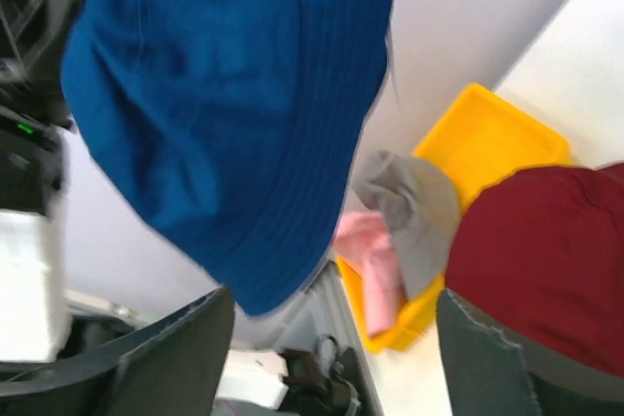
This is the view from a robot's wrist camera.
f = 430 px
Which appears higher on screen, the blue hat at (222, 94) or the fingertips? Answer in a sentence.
In the image, the blue hat at (222, 94) appears higher than the fingertips.

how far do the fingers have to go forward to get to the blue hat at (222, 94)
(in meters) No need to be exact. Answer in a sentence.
Measured along the approach axis, the fingertips are short of the blue hat at (222, 94) by 0.11 m.

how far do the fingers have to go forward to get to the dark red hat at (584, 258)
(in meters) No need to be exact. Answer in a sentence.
Measured along the approach axis, the fingertips are short of the dark red hat at (584, 258) by 0.06 m.

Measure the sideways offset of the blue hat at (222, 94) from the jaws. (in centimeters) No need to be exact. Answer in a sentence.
The TCP must translate sideways to align with the blue hat at (222, 94), by 6 cm left.

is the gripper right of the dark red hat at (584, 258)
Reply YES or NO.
NO.

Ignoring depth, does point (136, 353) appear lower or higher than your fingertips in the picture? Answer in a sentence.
In the picture, point (136, 353) appears lower than the fingertips.

